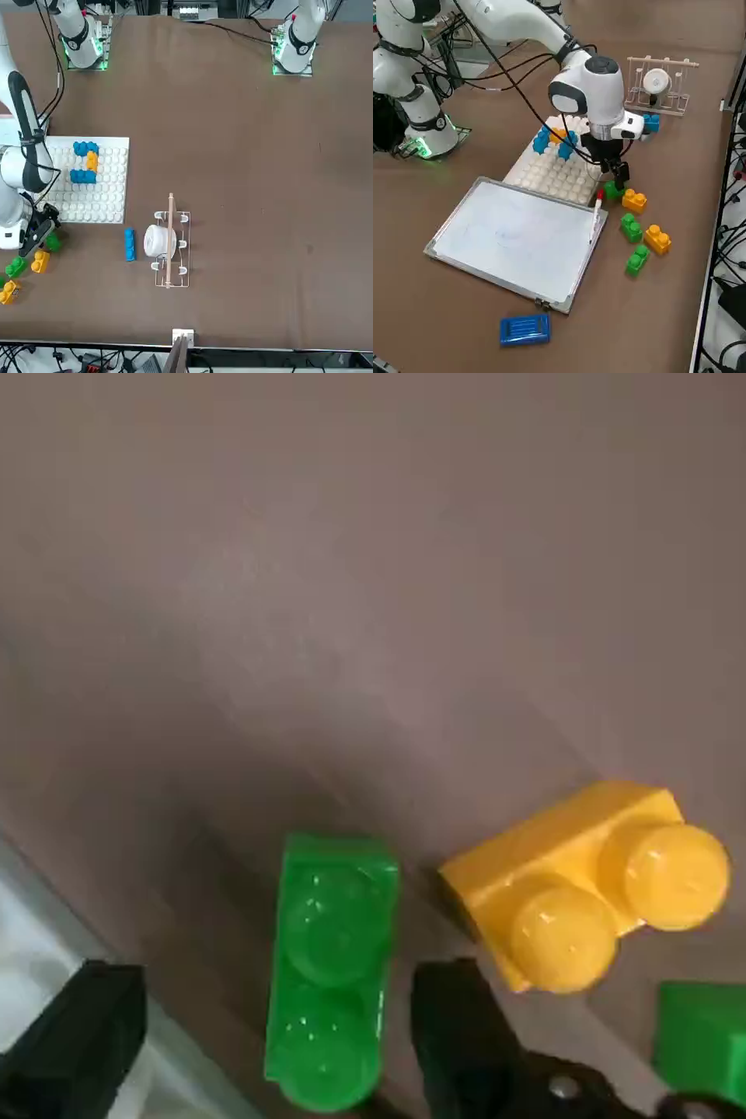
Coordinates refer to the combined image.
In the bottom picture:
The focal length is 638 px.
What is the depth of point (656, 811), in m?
0.166
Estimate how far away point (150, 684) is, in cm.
19.7
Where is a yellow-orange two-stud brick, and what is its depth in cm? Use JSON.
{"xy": [590, 899], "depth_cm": 15.2}
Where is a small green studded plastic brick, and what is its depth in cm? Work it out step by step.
Pixel: (327, 985)
Endpoints: (273, 969), (386, 979)
Size in the image = √((386 - 273)² + (979 - 969)²) = 113 px
Actual size ≈ 2.9 cm
Distance from the camera = focal length × actual size / size in the image = 638 × 2.9 / 113 = 16.4 cm
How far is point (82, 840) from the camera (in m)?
0.199
